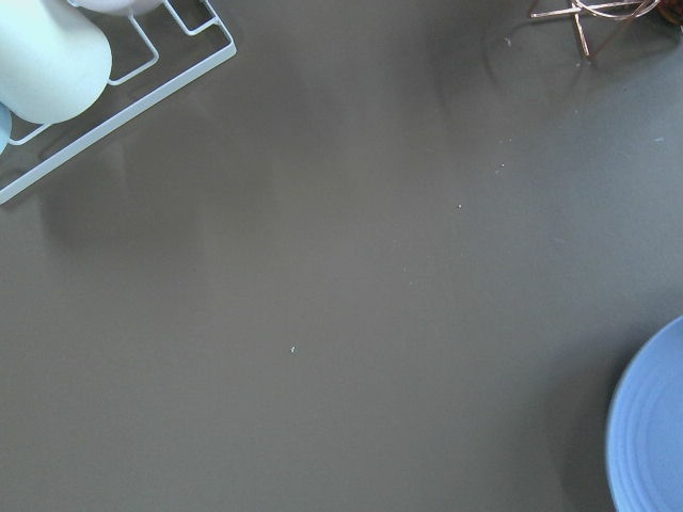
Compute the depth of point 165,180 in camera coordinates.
39.0 cm
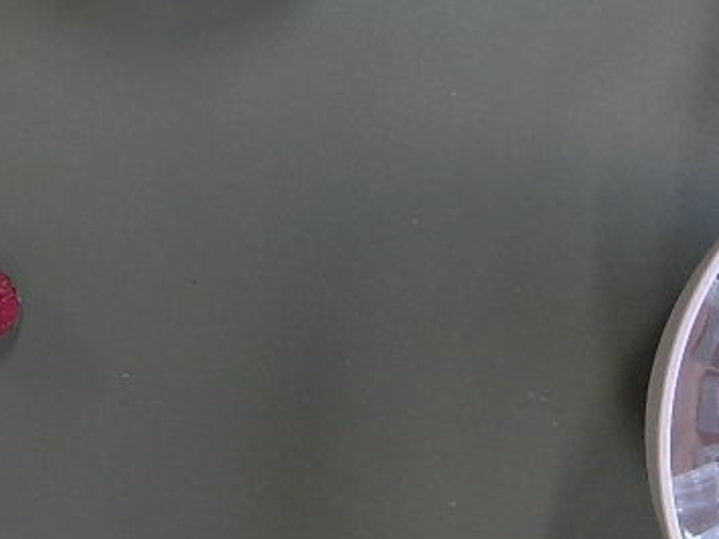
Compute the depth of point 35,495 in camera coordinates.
35.2 cm
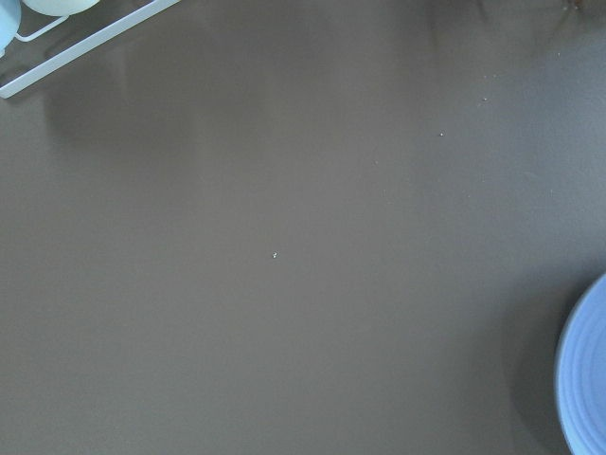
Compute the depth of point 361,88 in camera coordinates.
36.8 cm
